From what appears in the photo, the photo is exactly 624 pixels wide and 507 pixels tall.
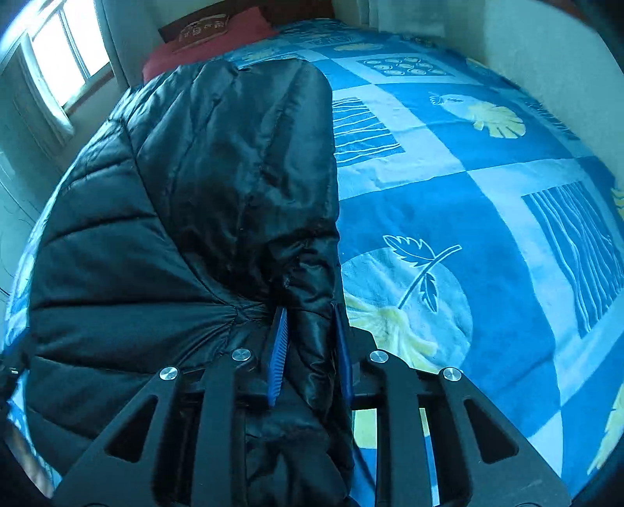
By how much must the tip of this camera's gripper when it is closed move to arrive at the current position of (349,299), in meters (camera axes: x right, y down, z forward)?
(0.022, -0.007, 0.019)

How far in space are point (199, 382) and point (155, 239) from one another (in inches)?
3.30

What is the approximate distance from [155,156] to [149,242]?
0.163 ft

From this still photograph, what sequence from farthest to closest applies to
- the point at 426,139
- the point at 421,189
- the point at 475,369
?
1. the point at 426,139
2. the point at 421,189
3. the point at 475,369

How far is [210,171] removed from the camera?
115mm

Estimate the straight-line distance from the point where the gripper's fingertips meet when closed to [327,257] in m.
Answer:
0.036

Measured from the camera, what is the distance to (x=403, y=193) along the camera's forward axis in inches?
7.03

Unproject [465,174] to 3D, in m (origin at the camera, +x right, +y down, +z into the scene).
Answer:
(0.139, -0.071, 0.178)

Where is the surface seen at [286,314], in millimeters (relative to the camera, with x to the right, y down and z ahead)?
(-12, 28, 107)

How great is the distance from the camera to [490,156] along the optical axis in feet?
0.604

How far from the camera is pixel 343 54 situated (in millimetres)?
430

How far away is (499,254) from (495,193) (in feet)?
0.208

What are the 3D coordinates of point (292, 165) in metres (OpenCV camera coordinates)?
(-0.011, -0.046, 0.121)

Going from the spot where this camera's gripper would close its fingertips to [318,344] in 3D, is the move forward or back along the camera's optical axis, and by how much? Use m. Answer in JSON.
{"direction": "back", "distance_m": 0.027}

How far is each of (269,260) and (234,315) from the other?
0.039 meters

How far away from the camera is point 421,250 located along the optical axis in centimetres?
15.3

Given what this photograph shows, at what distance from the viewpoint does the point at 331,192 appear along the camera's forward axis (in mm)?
127

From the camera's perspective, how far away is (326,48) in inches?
19.57

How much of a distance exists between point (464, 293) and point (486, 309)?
0.065 feet

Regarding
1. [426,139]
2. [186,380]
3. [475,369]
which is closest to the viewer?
[186,380]

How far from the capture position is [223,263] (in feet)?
0.409

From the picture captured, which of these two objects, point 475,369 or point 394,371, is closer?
point 394,371

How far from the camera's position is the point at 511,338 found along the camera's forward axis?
10.8 cm

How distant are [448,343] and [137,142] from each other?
228 mm

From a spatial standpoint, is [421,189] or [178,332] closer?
[178,332]

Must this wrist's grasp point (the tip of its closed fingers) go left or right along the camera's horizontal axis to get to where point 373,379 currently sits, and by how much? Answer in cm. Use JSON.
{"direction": "right", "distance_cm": 1.8}

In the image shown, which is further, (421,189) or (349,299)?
(421,189)
